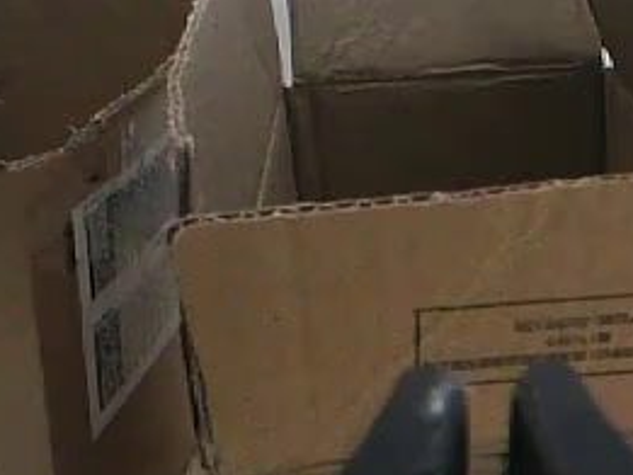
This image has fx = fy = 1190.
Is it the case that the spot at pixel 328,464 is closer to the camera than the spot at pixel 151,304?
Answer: Yes.
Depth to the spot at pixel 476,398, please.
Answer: 0.229 meters.
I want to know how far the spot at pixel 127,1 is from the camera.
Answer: 0.624 meters.
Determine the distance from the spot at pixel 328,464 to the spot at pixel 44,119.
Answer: 0.469 meters.
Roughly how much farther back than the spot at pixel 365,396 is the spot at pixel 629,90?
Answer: 0.165 meters.
